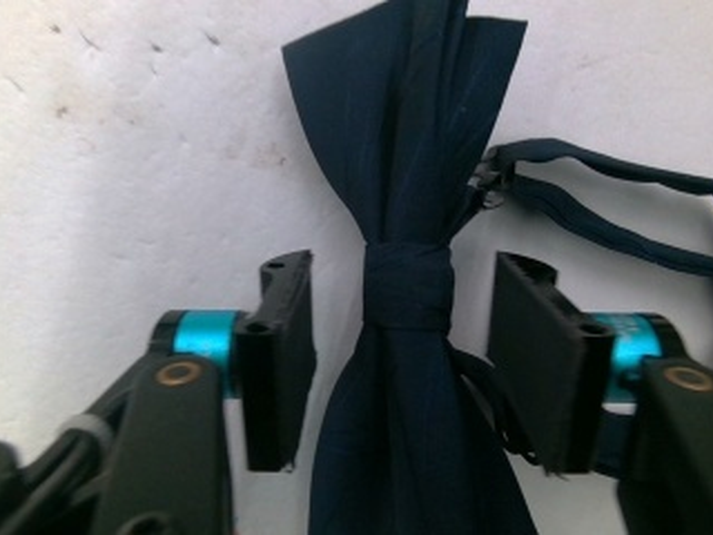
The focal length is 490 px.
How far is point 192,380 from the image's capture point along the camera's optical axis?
66 mm

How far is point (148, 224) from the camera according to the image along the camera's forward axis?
11.8 cm

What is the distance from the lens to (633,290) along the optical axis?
11.9 centimetres

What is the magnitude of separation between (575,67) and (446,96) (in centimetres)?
6.0

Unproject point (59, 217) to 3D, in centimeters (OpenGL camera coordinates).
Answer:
(-7.3, 1.2, -11.8)

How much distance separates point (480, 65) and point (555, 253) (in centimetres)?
5.8

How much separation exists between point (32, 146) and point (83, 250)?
0.03 meters

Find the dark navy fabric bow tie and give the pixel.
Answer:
(402,277)

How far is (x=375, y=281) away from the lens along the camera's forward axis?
0.275 feet

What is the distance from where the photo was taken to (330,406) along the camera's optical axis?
91 mm

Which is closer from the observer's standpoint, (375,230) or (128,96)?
(375,230)

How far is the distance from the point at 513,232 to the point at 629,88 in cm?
4.6

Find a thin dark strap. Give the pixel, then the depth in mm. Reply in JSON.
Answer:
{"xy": [667, 217], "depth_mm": 119}

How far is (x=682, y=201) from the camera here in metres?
0.12

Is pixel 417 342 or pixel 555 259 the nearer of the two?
pixel 417 342

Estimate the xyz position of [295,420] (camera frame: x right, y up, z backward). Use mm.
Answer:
(-10, -26, -82)

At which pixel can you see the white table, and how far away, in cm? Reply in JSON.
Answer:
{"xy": [52, 168], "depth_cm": 11.8}

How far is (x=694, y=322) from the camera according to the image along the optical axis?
0.392 feet

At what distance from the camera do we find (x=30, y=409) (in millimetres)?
118
